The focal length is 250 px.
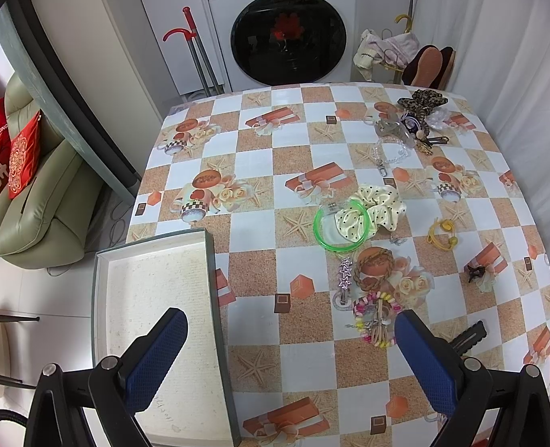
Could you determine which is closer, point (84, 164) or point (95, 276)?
point (95, 276)

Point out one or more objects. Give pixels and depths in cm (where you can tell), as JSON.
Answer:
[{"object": "green sofa", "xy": [34, 206]}, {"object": "green bangle", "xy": [342, 226]}, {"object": "washing machine", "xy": [287, 25]}, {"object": "cream dotted scrunchie", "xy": [375, 208], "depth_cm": 31.7}, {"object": "empty shallow box", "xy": [149, 282], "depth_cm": 33.9}, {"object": "patterned table", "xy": [307, 366], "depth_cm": 26.6}]

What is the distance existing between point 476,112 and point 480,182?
51.2cm

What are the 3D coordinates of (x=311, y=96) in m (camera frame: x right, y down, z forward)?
(0.078, -0.285, 0.497)

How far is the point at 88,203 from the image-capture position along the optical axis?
96.3cm

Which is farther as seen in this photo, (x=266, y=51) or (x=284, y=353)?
(x=266, y=51)

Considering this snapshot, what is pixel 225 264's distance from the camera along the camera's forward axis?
344 mm

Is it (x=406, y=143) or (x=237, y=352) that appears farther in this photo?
(x=406, y=143)

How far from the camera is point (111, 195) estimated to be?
1.237 m

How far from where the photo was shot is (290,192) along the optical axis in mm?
389

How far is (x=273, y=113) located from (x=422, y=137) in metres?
0.308

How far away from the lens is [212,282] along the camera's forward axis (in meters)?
0.308

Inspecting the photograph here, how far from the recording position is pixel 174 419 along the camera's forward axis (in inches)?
9.38

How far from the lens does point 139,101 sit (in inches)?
30.44

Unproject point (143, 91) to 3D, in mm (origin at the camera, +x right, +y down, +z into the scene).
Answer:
(-495, -500, 739)

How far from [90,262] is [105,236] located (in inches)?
6.42

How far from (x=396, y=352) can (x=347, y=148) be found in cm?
34.1

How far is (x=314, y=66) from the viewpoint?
3.196 feet
